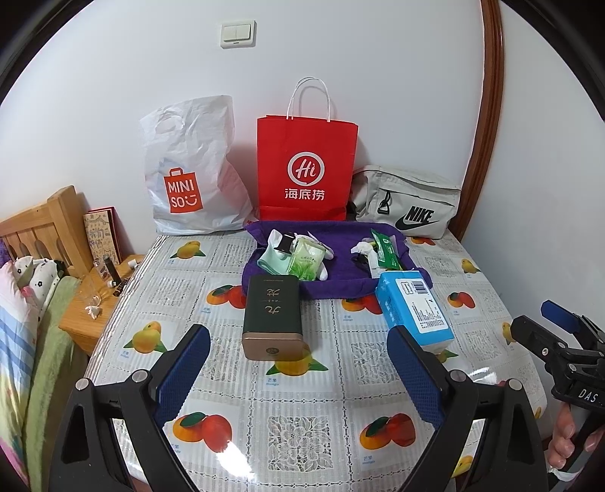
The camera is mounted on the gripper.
(1) I'm trying to figure out the layout here. Is the dark green wipes pack seen at (385, 247) on the left or the right of the dark green tin box seen at (273, 315) in the photo?
[a] left
[b] right
Solution: [b] right
(2) From the camera's point of view, does the dark green tin box seen at (273, 315) need to move closer or farther to get to the grey Nike pouch?
[a] farther
[b] closer
Solution: [a] farther
(3) Toward the dark green wipes pack seen at (385, 247), how far does the purple towel seen at (332, 284) need to go in each camera direction: left/right, up/down, forward/back?
[a] left by 13.2 centimetres, down by 7.0 centimetres and forward by 8.5 centimetres
[b] right by 13.2 centimetres, down by 7.0 centimetres and forward by 8.5 centimetres
[c] left by 13.2 centimetres, up by 7.0 centimetres and forward by 8.5 centimetres
[d] right by 13.2 centimetres, up by 7.0 centimetres and forward by 8.5 centimetres
Solution: [d] right by 13.2 centimetres, up by 7.0 centimetres and forward by 8.5 centimetres
